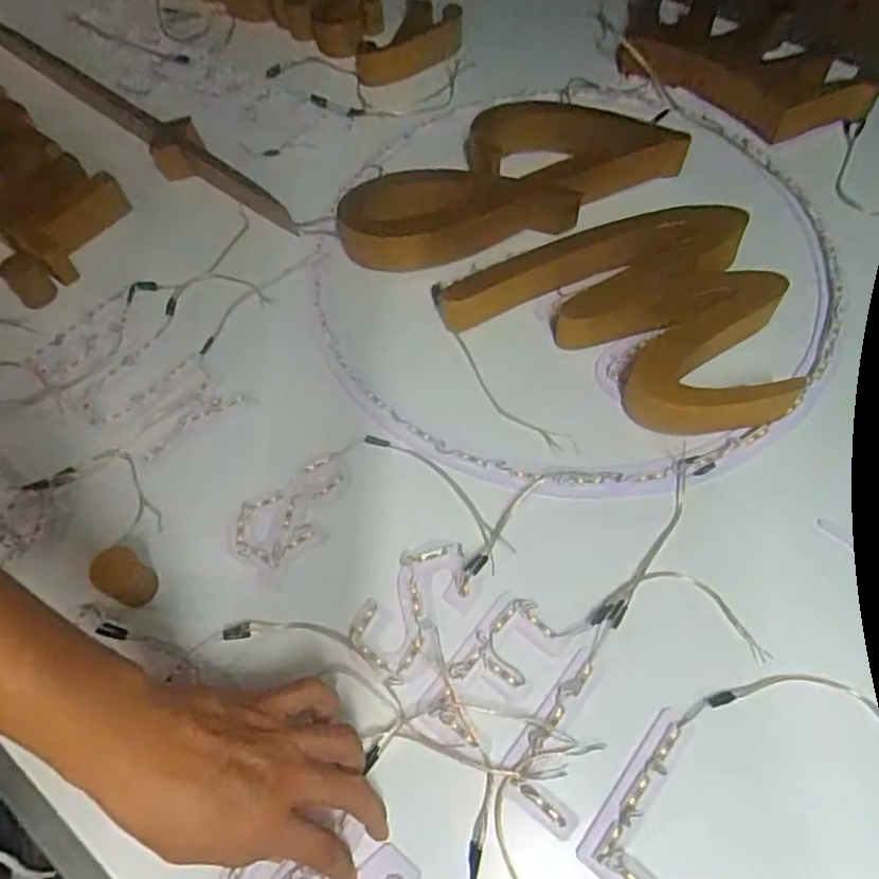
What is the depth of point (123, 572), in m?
0.483
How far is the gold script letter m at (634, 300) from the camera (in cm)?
58.6
